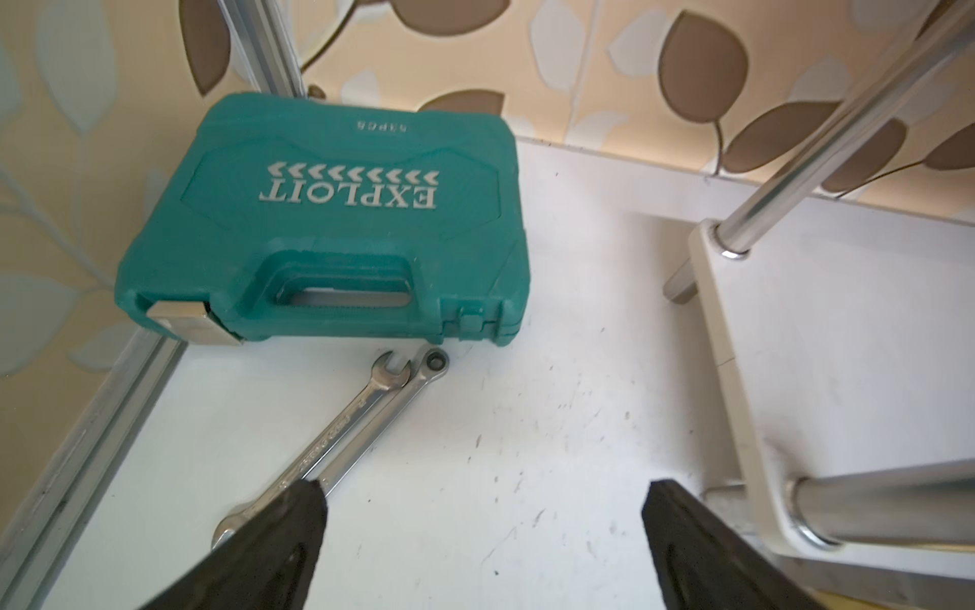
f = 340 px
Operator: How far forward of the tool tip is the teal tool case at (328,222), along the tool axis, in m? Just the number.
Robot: 0.159
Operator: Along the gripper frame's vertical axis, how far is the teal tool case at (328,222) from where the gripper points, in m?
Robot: 0.032 up
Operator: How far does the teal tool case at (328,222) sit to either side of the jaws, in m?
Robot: 0.103 left
